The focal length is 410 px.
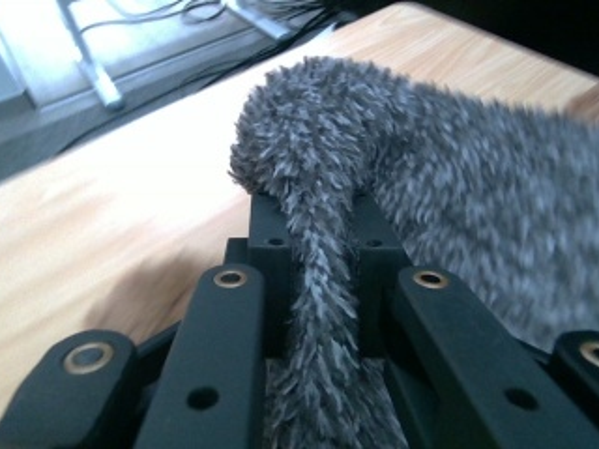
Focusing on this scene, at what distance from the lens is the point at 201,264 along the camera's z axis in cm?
30.2

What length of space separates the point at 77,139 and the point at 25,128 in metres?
0.228

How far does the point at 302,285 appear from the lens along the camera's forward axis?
0.294ft

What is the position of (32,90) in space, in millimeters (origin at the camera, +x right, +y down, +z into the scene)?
(-1055, -530, 1553)

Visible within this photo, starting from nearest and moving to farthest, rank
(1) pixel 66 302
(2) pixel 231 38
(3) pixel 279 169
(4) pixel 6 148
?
1. (3) pixel 279 169
2. (1) pixel 66 302
3. (4) pixel 6 148
4. (2) pixel 231 38

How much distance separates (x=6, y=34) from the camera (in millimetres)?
1817

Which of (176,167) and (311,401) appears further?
(176,167)

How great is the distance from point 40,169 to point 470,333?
0.418 meters

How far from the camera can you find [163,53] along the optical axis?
5.581ft

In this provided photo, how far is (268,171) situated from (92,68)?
1784 millimetres

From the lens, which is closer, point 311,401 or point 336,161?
point 311,401

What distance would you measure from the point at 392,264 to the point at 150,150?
34.8 cm

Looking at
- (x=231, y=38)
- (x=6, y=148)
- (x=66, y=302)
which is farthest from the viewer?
(x=231, y=38)

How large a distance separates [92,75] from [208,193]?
1518mm

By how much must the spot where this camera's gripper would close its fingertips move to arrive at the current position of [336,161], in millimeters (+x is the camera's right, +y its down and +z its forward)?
(9, -12, 1)

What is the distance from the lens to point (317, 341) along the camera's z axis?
0.085m

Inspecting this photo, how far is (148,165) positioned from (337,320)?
33.0 cm

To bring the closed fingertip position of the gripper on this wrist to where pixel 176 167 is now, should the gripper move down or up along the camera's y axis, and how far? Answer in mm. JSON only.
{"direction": "up", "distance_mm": 48}

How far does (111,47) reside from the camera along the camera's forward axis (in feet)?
5.703

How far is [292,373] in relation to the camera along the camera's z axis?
84 mm

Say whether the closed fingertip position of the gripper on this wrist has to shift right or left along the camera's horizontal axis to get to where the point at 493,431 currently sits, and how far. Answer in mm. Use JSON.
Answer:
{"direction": "right", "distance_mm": 22}

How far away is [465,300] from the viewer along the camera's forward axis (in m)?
0.073

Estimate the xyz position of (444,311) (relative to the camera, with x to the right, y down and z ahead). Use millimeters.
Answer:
(24, 15, 70)

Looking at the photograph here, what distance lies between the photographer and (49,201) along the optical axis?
0.347 meters

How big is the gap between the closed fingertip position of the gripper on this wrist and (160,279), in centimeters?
21.8

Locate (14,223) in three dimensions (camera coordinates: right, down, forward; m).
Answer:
(-0.242, -0.001, 0.332)

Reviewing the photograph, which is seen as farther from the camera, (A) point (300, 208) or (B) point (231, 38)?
(B) point (231, 38)
